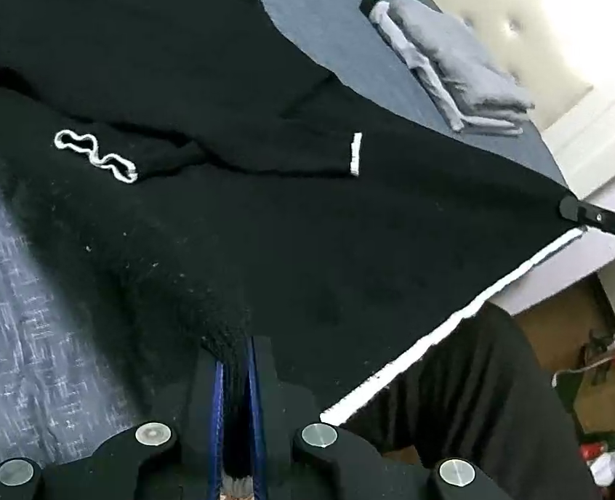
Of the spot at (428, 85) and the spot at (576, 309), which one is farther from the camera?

The spot at (576, 309).

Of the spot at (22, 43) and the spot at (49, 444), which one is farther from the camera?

The spot at (22, 43).

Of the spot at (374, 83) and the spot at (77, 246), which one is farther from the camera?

The spot at (374, 83).

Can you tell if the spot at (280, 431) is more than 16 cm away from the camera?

No.

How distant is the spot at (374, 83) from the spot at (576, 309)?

194.4 cm.

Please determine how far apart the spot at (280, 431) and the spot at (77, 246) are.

28.0 cm.

